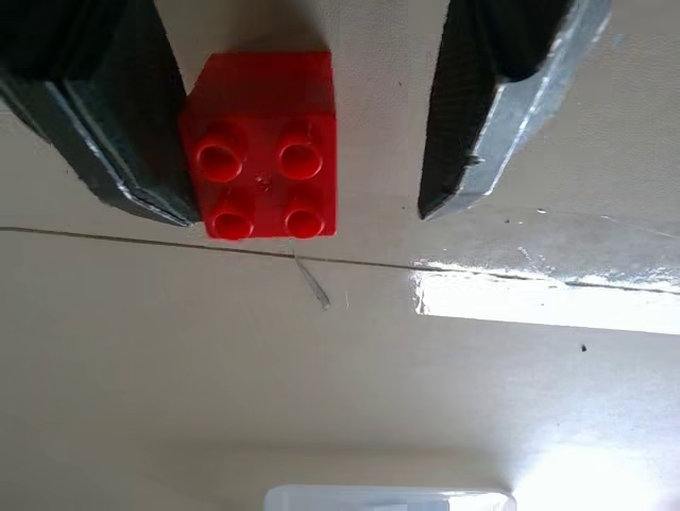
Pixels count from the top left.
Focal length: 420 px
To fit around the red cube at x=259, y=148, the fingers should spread 1.2 inches.
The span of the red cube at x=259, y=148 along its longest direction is 1.8 inches.
